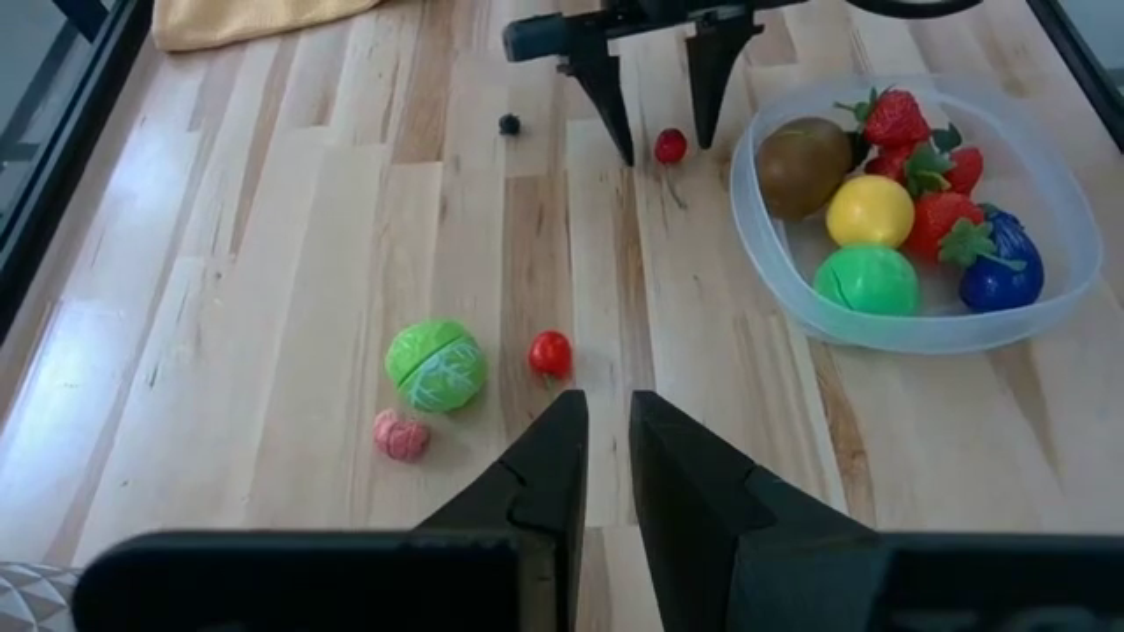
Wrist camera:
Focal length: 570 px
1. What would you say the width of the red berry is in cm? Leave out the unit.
2.3
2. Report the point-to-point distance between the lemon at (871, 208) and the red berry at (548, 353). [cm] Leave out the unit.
19.3
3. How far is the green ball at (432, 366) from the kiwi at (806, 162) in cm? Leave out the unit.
23.0
